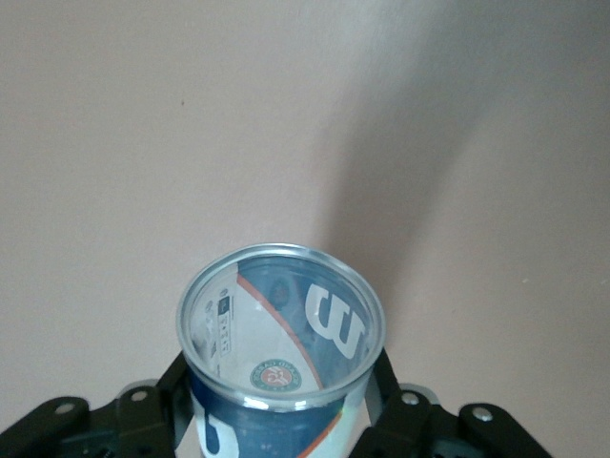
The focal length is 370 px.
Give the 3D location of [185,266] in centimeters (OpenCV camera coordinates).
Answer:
(-10.9, 3.0, 32.8)

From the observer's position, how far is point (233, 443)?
0.126 m

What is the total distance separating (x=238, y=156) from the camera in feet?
0.976

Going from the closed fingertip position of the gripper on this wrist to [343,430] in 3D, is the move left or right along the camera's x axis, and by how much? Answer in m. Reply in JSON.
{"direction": "right", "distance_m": 0.023}

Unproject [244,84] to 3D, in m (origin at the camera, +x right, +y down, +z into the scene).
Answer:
(-0.049, -0.114, 0.282)

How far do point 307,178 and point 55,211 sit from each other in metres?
0.227

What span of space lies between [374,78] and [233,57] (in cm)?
10.7

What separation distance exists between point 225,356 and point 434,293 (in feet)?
0.659

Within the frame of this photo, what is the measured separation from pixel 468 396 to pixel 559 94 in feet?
0.851

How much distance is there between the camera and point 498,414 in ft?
0.335

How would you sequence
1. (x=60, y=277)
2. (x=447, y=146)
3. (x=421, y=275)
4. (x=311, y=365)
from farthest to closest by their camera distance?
(x=60, y=277) → (x=421, y=275) → (x=447, y=146) → (x=311, y=365)

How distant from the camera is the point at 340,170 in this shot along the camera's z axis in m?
0.292

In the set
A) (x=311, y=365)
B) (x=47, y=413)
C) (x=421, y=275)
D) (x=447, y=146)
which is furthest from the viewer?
(x=421, y=275)

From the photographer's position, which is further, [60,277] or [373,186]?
[60,277]

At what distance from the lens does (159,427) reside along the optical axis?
0.092 meters

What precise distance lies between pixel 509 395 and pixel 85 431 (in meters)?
0.343

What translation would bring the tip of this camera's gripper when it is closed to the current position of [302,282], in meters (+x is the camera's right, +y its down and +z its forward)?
(0.008, -0.039, 0.007)

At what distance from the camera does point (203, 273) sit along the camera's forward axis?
15.3 centimetres

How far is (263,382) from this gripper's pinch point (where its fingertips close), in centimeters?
2.6

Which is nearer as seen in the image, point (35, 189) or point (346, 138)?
point (346, 138)

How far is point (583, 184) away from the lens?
277mm

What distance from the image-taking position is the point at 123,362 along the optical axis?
361 mm

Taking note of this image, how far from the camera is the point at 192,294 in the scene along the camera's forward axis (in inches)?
5.76

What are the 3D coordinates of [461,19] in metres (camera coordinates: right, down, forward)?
(0.108, -0.150, 0.258)

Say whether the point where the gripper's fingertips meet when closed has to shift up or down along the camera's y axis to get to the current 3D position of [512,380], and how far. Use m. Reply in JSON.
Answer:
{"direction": "down", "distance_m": 0.068}

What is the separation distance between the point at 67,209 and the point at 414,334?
0.325m
